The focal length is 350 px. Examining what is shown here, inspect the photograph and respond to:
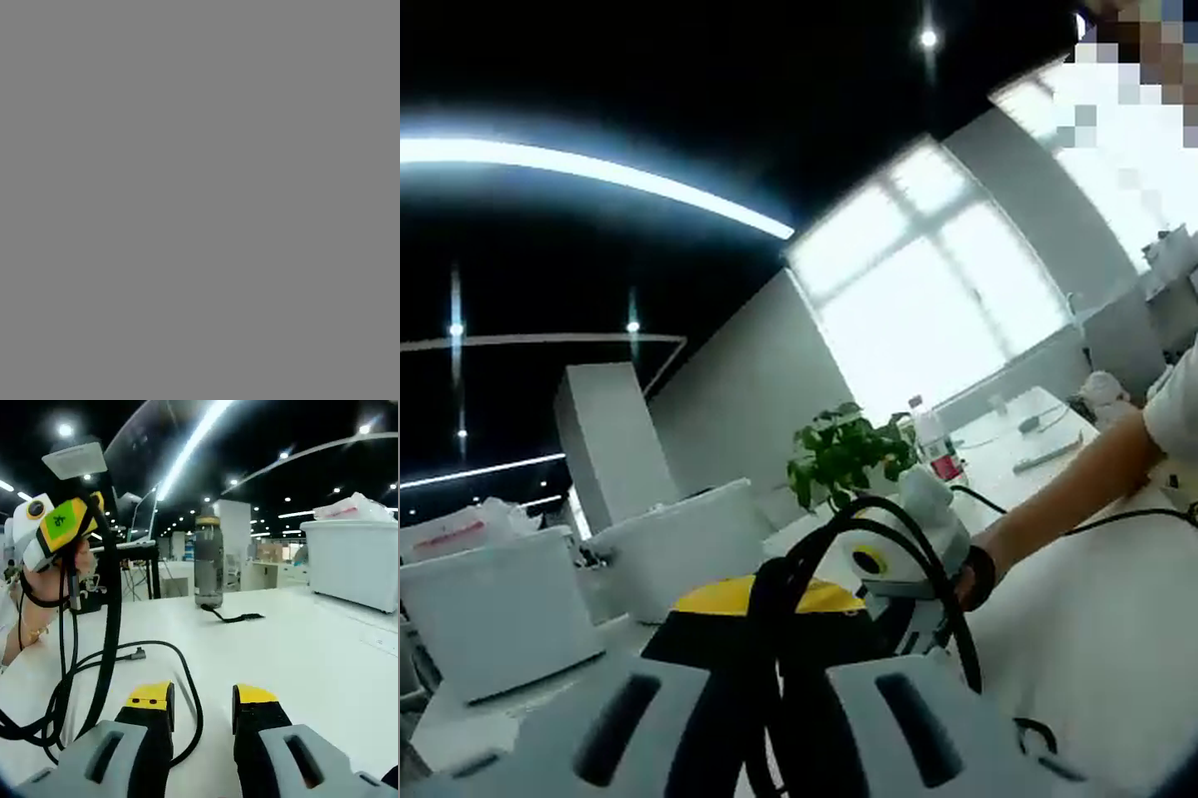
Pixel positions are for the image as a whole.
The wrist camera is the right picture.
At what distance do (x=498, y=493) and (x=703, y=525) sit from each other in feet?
19.778

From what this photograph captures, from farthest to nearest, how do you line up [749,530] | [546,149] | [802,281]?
[802,281] > [546,149] > [749,530]

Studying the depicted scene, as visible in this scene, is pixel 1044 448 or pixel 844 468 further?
pixel 844 468

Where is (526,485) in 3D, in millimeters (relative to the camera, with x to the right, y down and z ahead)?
(-4584, 1483, 4493)

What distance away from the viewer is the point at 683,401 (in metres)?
4.054

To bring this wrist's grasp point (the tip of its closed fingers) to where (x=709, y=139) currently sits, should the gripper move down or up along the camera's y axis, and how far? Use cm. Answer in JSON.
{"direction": "up", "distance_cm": 170.2}

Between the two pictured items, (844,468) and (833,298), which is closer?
(844,468)

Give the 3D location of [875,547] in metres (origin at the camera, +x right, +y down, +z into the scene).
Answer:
(0.050, 0.093, 0.204)

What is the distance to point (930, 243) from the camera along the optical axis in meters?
2.297

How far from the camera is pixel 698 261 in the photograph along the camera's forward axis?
2784 millimetres

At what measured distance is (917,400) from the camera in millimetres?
728

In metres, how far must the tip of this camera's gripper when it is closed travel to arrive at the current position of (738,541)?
0.752

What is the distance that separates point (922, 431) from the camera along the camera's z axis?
2.313ft

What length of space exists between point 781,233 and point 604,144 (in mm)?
1507

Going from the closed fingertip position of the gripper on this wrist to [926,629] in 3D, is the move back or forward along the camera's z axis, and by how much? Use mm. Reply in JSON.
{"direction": "forward", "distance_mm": 49}

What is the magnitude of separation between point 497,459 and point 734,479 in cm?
363.6

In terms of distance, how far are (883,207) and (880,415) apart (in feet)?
5.464

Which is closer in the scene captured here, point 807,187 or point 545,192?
point 545,192

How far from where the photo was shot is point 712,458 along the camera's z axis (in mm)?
3798

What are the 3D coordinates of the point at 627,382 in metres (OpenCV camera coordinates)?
(-1.682, -0.161, 3.142)

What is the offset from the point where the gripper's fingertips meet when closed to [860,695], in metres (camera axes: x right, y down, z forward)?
(0.025, 0.000, -0.078)

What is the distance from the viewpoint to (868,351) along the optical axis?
268.2cm

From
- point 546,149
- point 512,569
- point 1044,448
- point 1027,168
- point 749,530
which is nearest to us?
point 512,569

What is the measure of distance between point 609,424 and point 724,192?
2.184 m

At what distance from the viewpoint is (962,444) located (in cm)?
125.3

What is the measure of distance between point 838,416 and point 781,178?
2.135 meters

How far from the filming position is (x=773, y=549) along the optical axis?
1.075 metres
